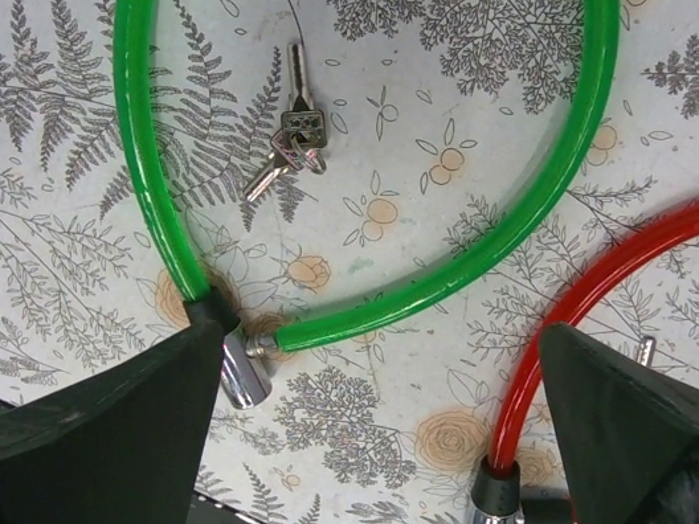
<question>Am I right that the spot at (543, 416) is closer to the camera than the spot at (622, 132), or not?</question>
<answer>No</answer>
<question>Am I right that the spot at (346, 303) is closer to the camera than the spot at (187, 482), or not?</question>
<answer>No</answer>
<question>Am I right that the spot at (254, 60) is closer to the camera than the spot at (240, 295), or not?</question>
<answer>Yes</answer>
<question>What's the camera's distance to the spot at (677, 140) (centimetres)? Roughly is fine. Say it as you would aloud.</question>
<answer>Twenty-two centimetres</answer>
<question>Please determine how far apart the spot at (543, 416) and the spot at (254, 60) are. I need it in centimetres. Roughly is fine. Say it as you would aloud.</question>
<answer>Twenty-one centimetres</answer>
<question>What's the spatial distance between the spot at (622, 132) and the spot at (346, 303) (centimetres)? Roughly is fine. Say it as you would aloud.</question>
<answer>Fourteen centimetres</answer>
